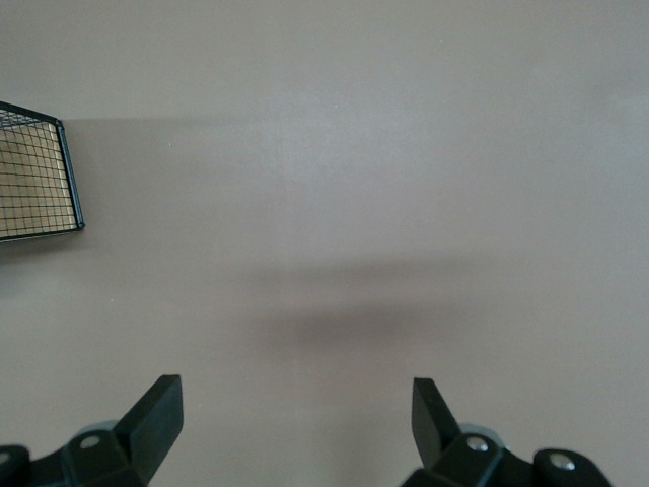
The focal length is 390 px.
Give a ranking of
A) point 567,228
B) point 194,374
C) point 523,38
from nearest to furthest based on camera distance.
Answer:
point 523,38
point 567,228
point 194,374

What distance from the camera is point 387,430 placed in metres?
0.589

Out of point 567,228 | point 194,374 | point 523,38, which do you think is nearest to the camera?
point 523,38

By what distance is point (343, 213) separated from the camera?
0.545 metres

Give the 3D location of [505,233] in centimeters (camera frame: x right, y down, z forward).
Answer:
(24.8, -1.6, 54.2)

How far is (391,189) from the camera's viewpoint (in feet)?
1.767

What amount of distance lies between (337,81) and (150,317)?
42.7cm

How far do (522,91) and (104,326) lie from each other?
676mm

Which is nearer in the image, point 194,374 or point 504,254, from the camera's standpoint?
point 504,254

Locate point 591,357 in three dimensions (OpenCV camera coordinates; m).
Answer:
(0.384, 0.164, 0.564)

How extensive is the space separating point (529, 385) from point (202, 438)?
19.68 inches

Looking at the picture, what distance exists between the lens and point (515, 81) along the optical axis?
0.514 m

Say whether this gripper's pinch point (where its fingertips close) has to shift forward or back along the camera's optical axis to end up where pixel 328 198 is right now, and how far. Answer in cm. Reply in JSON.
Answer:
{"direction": "forward", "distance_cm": 37.9}

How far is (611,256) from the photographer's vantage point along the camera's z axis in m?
0.542

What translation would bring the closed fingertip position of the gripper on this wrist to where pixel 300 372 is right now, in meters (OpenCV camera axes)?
(-0.028, 0.129, 0.416)

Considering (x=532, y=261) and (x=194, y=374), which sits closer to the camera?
(x=532, y=261)

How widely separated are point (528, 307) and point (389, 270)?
206 millimetres

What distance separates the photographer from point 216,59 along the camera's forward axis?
20.57 inches

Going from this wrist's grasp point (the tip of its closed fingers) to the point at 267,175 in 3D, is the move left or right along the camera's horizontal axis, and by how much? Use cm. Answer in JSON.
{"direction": "left", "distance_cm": 7.2}

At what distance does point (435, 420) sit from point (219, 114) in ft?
1.664

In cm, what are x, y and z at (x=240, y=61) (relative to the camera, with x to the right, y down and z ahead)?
(-11.5, -24.6, 52.2)

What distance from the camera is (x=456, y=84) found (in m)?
0.517

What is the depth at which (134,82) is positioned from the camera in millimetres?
530

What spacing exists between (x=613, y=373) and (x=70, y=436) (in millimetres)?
825

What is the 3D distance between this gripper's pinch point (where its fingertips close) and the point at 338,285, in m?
0.397

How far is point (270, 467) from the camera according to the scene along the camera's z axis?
1.979ft

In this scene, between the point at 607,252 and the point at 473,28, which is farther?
the point at 607,252
